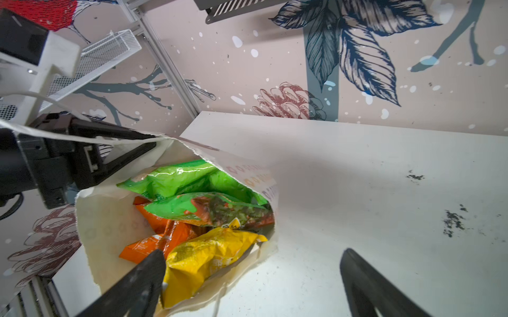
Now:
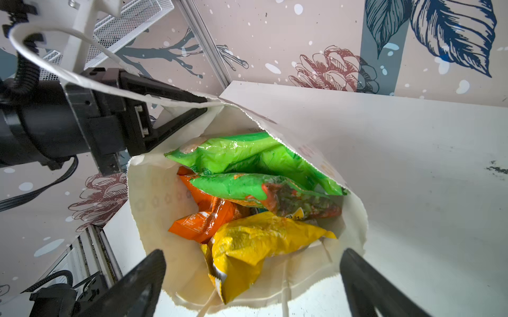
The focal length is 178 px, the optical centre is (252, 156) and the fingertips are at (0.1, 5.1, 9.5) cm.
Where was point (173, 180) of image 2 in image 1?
[128, 209]
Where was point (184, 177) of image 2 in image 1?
[140, 206]
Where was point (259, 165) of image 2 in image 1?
[210, 187]
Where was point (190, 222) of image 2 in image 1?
[142, 246]
